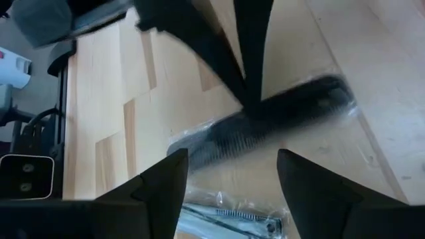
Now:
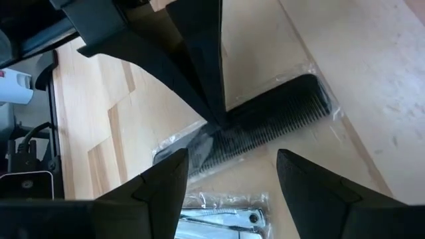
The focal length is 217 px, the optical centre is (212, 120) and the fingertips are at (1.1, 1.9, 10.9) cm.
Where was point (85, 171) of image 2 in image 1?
[90, 163]
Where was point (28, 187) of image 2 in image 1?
[28, 171]
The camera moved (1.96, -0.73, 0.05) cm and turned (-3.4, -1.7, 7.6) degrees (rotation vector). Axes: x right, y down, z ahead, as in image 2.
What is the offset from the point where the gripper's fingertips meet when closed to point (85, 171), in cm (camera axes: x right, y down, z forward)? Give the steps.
In image 1: (90, 163)
Lens distortion: small
With the camera's turn undone = (90, 163) rotated by (3.4, 1.7, -7.6) degrees = (105, 164)
Parallax in x = 105 − 85 = 20 px
Pixels from centre = 105 − 212 = -107 px
Depth = (focal length × move right − pixels from centre × move ahead) / parallax = (217 × 1.96 − (-107) × 0.05) / 20 = (425.32 − (-5.35)) / 20 = 430.67 / 20 = 21.5 cm
Right of the camera = (x − centre x) × depth / focal length = (85 − 212) × 21.5 / 217 = -12.6 cm
Down from the camera = (y − centre y) × depth / focal length = (171 − 120) × 21.5 / 217 = 5.1 cm
From the fingertips = (right, down, depth) − fingertips = (-12.6, 5.1, 21.5) − (1.1, 1.9, 10.9) = (-13.7, 3.2, 10.6) cm
Between the fingers? no
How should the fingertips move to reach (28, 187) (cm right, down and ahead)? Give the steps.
In image 1: (28, 171)
Lens distortion: small
With the camera's turn undone = (28, 171) rotated by (3.4, 1.7, -7.6) degrees = (49, 179)
Parallax in x = 49 − 28 = 21 px
Pixels from centre = 49 − 212 = -163 px
Depth = (focal length × move right − pixels from centre × move ahead) / parallax = (217 × 1.96 − (-163) × 0.05) / 21 = (425.32 − (-8.15)) / 21 = 433.47 / 21 = 20.6 cm
Right of the camera ≈ -17.7 cm
Down from the camera ≈ 6.5 cm
From the fingertips = (right, down, depth) − fingertips = (-17.7, 6.5, 20.6) − (1.1, 1.9, 10.9) = (-18.8, 4.6, 9.7) cm
Between the fingers? no
